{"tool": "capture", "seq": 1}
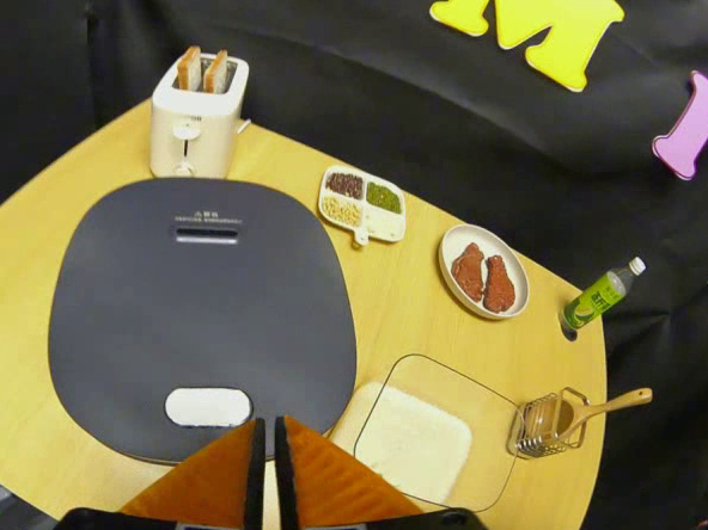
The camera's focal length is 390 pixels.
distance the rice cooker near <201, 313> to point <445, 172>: 69 centimeters.
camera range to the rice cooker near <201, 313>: 21 centimeters.
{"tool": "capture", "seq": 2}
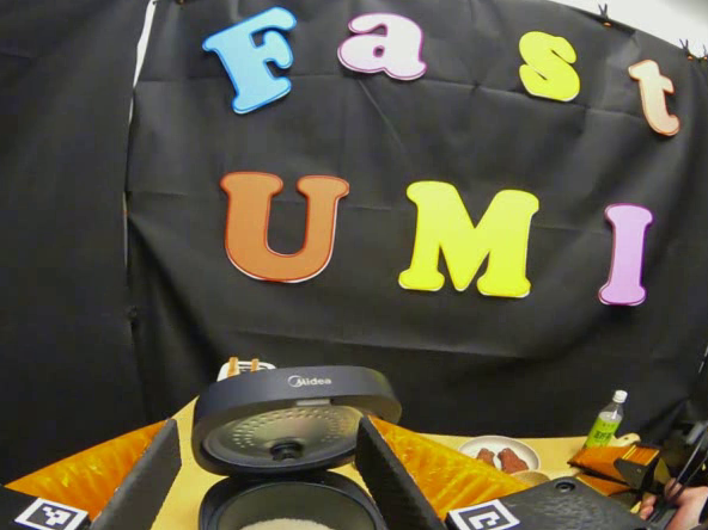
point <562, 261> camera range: 86 centimeters.
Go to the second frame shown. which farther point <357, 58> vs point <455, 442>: Point <357, 58>.
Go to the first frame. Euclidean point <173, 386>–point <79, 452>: 20 centimeters.
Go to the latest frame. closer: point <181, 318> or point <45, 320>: Point <45, 320>.
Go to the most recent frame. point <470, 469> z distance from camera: 10 centimeters.
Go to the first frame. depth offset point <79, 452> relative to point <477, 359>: -25 centimeters.
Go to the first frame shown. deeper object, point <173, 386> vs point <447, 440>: Point <447, 440>.
